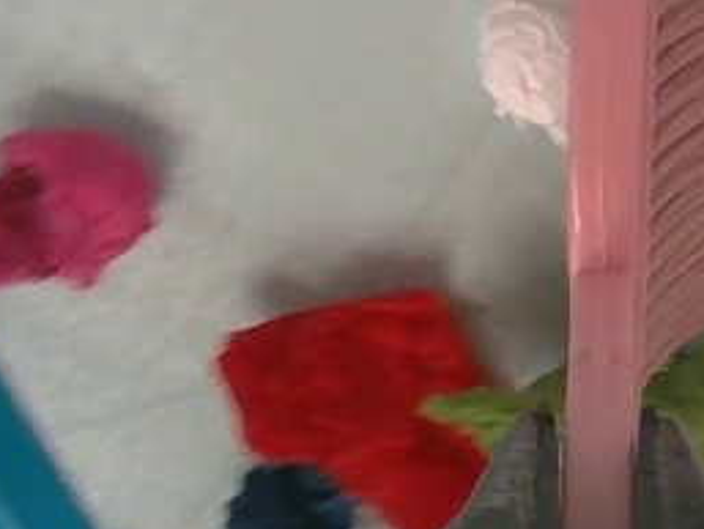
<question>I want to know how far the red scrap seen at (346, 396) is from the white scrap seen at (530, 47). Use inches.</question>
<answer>About 3.4 inches.</answer>
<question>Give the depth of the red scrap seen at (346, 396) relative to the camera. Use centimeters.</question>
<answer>About 26.6 centimeters from the camera.</answer>
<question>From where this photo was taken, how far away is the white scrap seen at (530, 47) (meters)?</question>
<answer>The camera is 0.232 meters from the white scrap seen at (530, 47).</answer>
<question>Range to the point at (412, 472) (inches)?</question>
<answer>Roughly 10.8 inches from the viewpoint.</answer>
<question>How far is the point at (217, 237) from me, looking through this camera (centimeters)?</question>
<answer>I'd estimate 26.6 centimeters.</answer>
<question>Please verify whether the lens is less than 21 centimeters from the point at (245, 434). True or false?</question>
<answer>false</answer>
